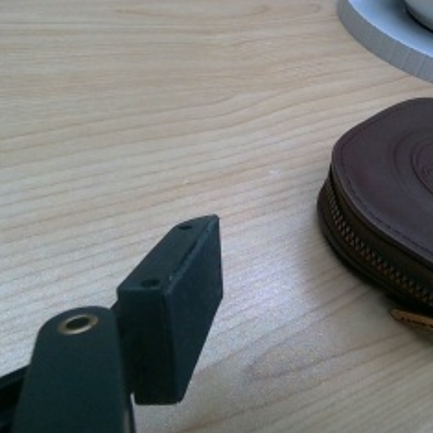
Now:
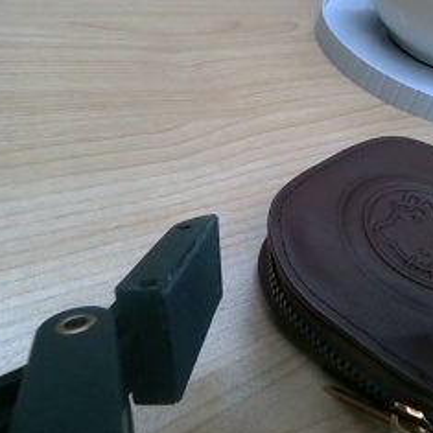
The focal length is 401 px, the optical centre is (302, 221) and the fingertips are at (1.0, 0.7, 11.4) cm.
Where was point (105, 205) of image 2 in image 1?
[174, 166]
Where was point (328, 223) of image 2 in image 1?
[383, 167]
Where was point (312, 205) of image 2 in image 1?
[366, 153]
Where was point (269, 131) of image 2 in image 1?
[309, 101]
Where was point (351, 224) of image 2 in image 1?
[403, 167]
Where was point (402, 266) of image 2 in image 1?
out of view
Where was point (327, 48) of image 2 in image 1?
[350, 27]
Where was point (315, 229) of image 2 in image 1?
[373, 171]
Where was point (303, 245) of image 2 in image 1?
[364, 185]
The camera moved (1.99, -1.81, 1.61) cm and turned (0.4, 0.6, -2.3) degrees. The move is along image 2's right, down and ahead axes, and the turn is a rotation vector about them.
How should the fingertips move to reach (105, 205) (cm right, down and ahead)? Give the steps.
Same point in image 1: (174, 166)
Lens distortion: small
With the camera's turn undone = (174, 166) rotated by (-0.4, -0.6, 2.3) degrees = (172, 163)
Parallax in x = 172 - 105 = 67 px
Pixels from centre = 172 - 302 = -130 px
Depth = (focal length × move right - pixels from centre × move ahead) / parallax = (401 × 1.99 - (-130) × 1.61) / 67 = (797.99 - (-209.3)) / 67 = 1007.29 / 67 = 15.0 cm
Right of the camera = (x - centre x) × depth / focal length = (105 - 302) × 15.0 / 401 = -7.4 cm
Down from the camera = (y - centre y) × depth / focal length = (205 - 221) × 15.0 / 401 = -0.6 cm
From the fingertips = (right, down, depth) - fingertips = (-7.4, -0.6, 15.0) - (1.0, 0.7, 11.4) = (-8.4, -1.3, 3.6) cm
Between the fingers? no
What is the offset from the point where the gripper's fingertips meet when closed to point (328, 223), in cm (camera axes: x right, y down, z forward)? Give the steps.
Same point in image 1: (383, 167)
Lens distortion: small
With the camera's turn undone = (383, 167) rotated by (-0.4, -0.6, 2.3) degrees = (381, 173)
Parallax in x = 381 - 328 = 53 px
Pixels from centre = 381 - 302 = 79 px
Depth = (focal length × move right - pixels from centre × move ahead) / parallax = (401 × 1.99 - 79 × 1.61) / 53 = (797.99 - 127.19) / 53 = 670.8 / 53 = 12.7 cm
Right of the camera = (x - centre x) × depth / focal length = (328 - 302) × 12.7 / 401 = 0.8 cm
Down from the camera = (y - centre y) × depth / focal length = (223 - 221) × 12.7 / 401 = 0.1 cm
From the fingertips = (right, down, depth) - fingertips = (0.8, 0.1, 12.7) - (1.0, 0.7, 11.4) = (-0.2, -0.6, 1.3) cm
Between the fingers? maybe
